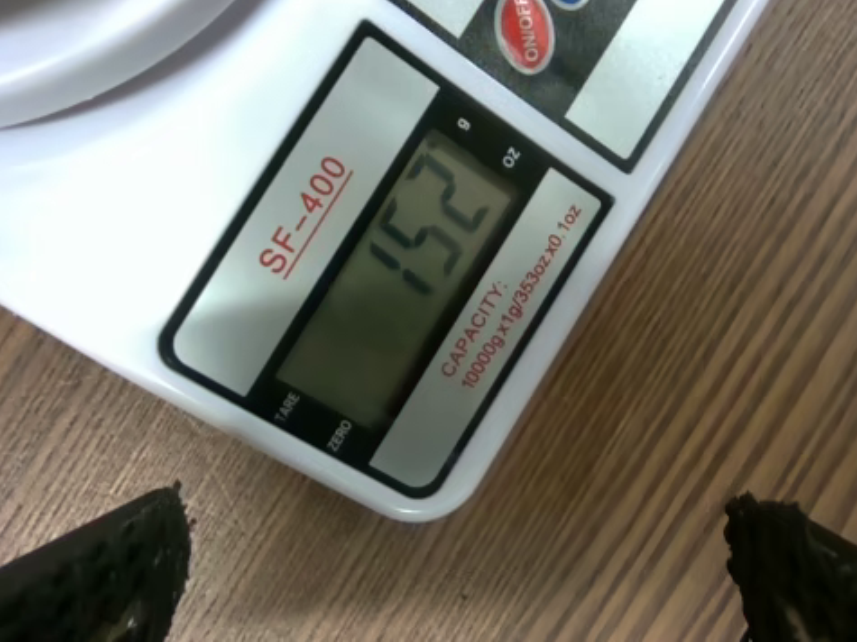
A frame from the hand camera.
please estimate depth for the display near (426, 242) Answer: 0.105 m
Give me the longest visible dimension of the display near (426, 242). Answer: 0.051 m
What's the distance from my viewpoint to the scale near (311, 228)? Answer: 0.101 m
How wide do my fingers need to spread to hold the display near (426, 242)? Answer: 0.020 m
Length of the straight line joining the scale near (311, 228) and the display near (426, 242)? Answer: 0.020 m
